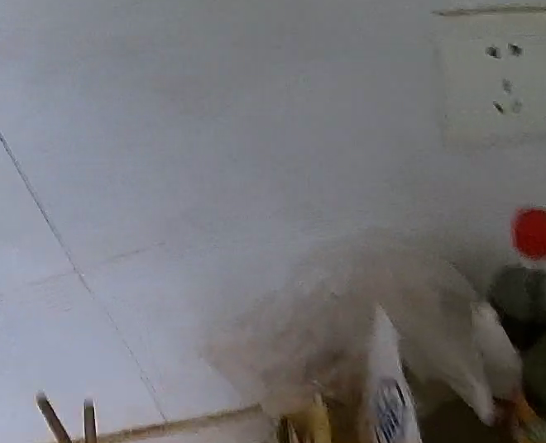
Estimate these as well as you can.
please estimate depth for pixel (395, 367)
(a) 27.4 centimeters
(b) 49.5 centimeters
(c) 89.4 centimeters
a
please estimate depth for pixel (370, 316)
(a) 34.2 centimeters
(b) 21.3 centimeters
a
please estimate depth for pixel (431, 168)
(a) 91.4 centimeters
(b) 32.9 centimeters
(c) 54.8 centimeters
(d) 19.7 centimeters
b
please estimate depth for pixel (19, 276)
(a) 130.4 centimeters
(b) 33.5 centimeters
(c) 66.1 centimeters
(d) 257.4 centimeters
b
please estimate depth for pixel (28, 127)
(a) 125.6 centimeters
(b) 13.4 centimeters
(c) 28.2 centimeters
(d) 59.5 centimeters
c
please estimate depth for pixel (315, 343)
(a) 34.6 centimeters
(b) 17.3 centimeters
a
